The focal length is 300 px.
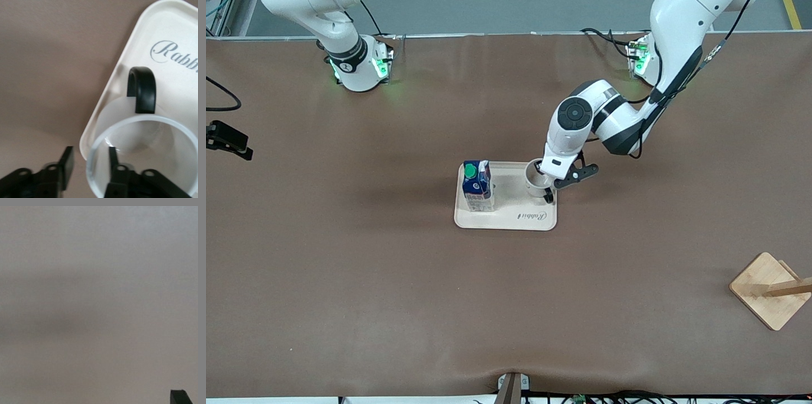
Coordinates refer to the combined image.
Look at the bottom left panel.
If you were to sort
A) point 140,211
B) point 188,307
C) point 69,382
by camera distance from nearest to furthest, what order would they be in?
point 140,211
point 188,307
point 69,382

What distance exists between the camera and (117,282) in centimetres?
58.5

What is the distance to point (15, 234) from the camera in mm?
571

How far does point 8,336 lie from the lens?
61.9cm

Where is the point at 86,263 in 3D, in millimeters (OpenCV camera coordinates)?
(-24, -83, 579)

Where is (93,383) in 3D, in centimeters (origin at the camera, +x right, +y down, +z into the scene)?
(-1.1, 16.6, 63.6)

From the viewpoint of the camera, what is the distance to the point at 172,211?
0.551m

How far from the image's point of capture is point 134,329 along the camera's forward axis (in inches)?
23.84

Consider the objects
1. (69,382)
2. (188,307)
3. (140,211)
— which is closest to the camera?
(140,211)

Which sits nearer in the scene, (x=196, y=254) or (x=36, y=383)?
(x=196, y=254)

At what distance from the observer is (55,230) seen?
56.7cm

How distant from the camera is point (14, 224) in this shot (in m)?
0.568

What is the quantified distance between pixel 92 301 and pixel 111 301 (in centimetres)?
4.0

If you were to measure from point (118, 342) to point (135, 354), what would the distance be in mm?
44

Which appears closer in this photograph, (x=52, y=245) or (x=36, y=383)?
(x=52, y=245)

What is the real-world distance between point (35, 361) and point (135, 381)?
21.4 cm

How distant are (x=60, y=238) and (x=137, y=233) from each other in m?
0.150

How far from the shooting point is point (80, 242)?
0.571 meters

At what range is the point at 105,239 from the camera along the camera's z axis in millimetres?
567

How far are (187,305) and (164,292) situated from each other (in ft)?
0.176

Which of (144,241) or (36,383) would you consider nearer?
(144,241)

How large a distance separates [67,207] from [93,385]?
0.367 metres

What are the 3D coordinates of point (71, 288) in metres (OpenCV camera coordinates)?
(-0.055, -0.034, 0.591)
